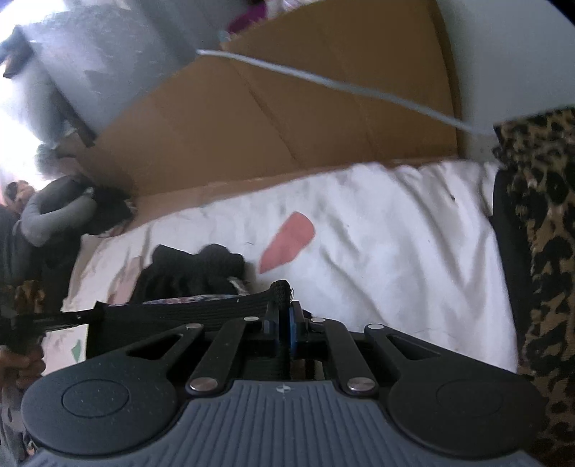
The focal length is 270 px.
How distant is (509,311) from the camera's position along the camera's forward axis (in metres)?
0.139

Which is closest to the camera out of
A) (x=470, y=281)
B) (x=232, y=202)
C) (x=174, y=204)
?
(x=470, y=281)

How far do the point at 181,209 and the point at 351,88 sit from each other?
0.390 m

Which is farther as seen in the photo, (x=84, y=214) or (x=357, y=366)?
(x=84, y=214)

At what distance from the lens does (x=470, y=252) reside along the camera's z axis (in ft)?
0.601

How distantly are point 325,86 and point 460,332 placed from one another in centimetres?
26.3

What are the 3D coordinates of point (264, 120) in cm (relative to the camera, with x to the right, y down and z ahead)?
(-3.1, -16.5, 32.0)

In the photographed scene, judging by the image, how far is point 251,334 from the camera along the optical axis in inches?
3.52

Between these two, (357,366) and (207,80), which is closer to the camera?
(357,366)

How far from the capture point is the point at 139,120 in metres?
0.410

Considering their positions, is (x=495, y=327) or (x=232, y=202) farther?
(x=232, y=202)

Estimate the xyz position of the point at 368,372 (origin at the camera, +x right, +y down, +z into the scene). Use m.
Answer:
(0.020, 0.032, 0.061)

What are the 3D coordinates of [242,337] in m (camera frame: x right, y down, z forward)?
(-0.015, 0.029, 0.082)

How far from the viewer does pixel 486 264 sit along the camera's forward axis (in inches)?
6.67

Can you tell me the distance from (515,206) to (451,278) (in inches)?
3.16

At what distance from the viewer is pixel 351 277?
233 mm

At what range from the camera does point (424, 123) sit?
0.236 metres

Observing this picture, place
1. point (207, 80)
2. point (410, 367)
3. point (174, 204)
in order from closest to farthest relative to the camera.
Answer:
point (410, 367)
point (207, 80)
point (174, 204)

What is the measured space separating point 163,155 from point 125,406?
53.1 cm

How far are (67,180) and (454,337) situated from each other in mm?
963

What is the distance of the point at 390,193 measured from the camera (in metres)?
0.245

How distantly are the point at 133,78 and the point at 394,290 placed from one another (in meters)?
0.547

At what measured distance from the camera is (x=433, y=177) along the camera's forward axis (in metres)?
0.242
